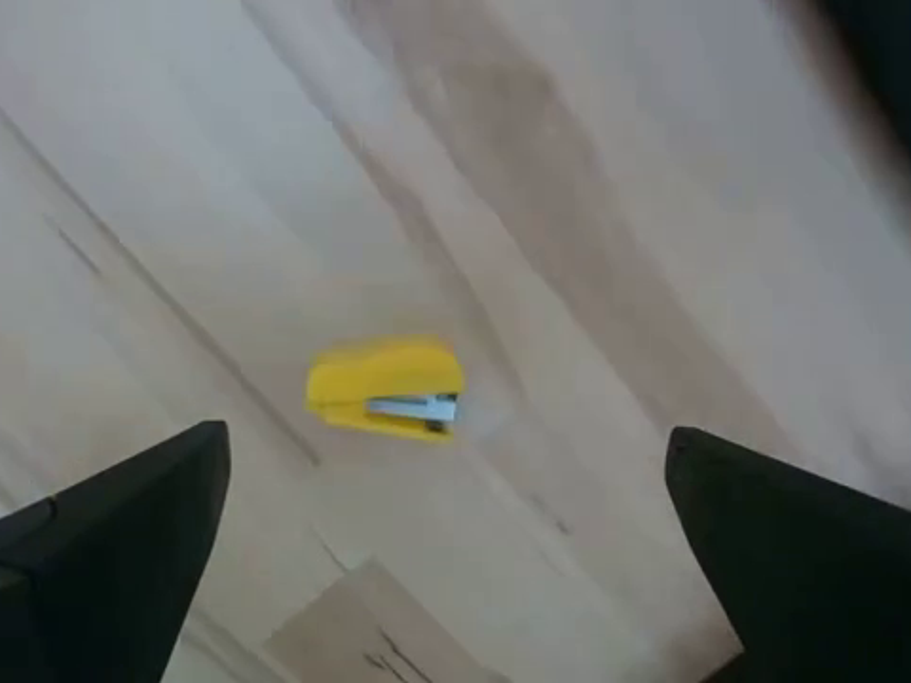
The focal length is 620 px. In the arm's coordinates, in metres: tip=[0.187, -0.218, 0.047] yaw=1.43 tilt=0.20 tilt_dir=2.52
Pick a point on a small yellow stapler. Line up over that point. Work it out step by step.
Small yellow stapler: pixel (384, 387)
Where the gripper would land: (419, 389)
Offset right in the picture ≈ -0.009 m
Offset up in the picture ≈ 0.001 m
Picture right, in the arm's axes = (cos(yaw), sin(yaw)) = (cos(1.43), sin(1.43)) = (0.140, 0.990)
Picture up, in the arm's axes = (-sin(yaw), cos(yaw)) = (-0.990, 0.140)
Move = offset right × picture right + offset up × picture up = -0.009 × (0.140, 0.990) + 0.001 × (-0.990, 0.140) = (-0.002, -0.009) m
Target = tip + move = (0.187, -0.218) + (-0.002, -0.009) = (0.185, -0.227) m
Distance to move = √((-0.002)² + (-0.009)²) = 0.009 m
Lined up to begin with (within 0.02 m)? 0.009 < 0.02, so yes
